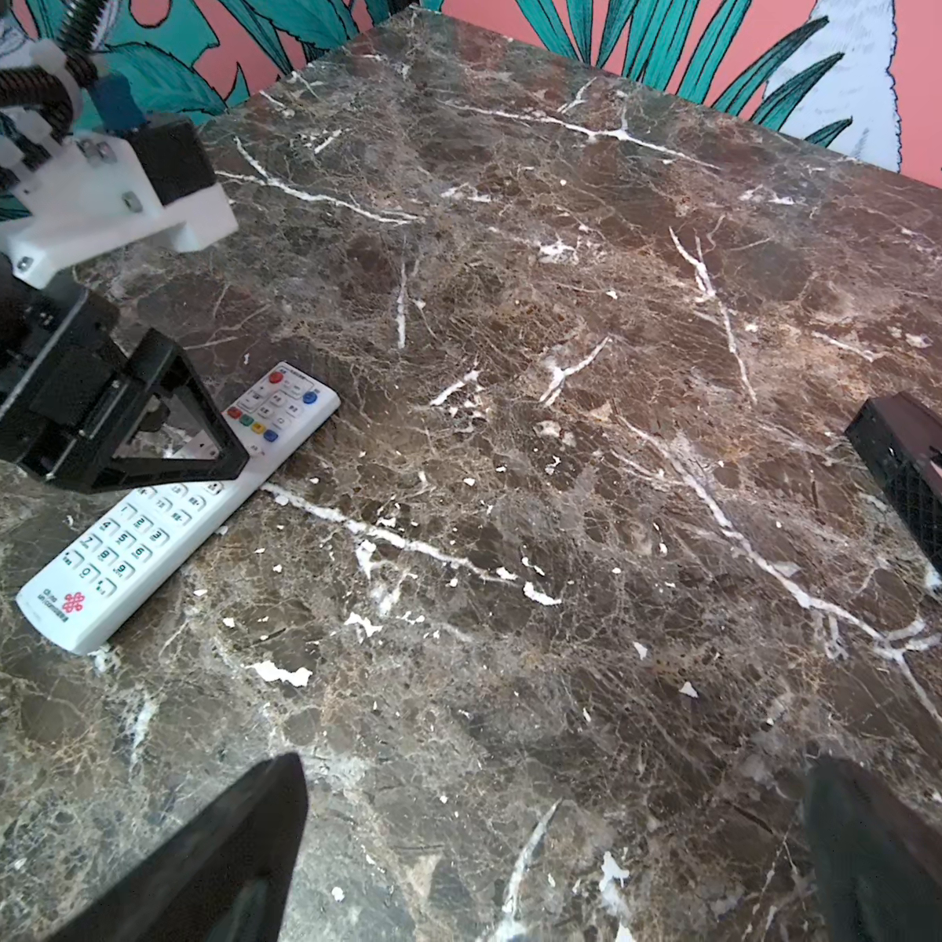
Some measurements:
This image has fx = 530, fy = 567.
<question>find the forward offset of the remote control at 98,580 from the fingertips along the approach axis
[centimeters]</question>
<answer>16.4 cm</answer>
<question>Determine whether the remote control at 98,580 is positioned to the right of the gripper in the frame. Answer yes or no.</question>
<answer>no</answer>
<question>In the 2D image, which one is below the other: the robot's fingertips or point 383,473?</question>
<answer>the robot's fingertips</answer>
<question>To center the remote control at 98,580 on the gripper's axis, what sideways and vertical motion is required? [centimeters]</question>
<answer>left 23.0 cm / down 7.4 cm</answer>
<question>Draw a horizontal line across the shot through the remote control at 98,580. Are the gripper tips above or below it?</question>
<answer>below</answer>
